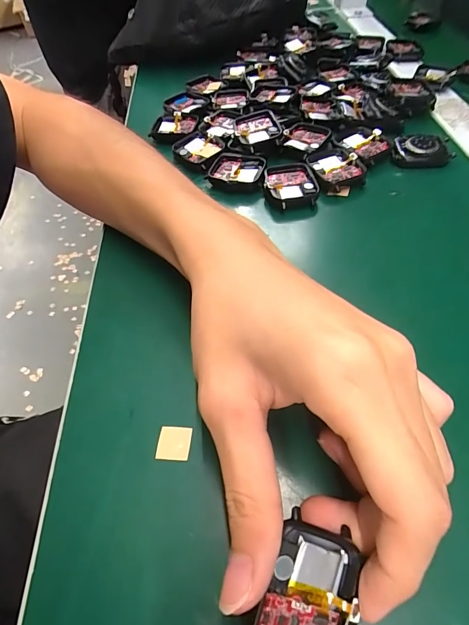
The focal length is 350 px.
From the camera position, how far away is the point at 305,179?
0.274m

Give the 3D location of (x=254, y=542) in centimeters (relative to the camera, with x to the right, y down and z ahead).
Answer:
(0.6, 7.4, 11.4)

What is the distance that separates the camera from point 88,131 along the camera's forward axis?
24.7 centimetres

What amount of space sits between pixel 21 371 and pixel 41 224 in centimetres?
71.6

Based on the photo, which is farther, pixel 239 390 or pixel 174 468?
pixel 174 468

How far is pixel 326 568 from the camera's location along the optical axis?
0.125 metres

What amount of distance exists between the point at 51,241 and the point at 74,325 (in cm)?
47.8

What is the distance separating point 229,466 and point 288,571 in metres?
0.039

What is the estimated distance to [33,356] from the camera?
107.1cm

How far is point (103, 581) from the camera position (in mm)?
145

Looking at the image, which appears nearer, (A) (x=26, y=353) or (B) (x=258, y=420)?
(B) (x=258, y=420)

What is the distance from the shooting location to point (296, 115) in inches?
12.80

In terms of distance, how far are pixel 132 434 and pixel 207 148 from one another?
24.3 cm

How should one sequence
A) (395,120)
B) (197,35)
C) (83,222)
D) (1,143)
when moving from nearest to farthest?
1. (1,143)
2. (395,120)
3. (197,35)
4. (83,222)

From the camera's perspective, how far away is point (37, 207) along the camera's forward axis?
1.632 metres

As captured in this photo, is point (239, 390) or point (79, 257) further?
point (79, 257)

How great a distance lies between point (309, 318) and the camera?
12.4 cm

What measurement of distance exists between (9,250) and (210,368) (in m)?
1.571

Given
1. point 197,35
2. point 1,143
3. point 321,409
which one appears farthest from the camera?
point 197,35

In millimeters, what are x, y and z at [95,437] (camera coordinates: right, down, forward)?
(-69, 62, 174)

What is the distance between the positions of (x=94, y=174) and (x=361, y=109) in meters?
0.246

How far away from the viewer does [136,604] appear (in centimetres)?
14.0

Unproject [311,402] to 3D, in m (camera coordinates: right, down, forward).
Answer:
(0.025, 0.029, 0.113)
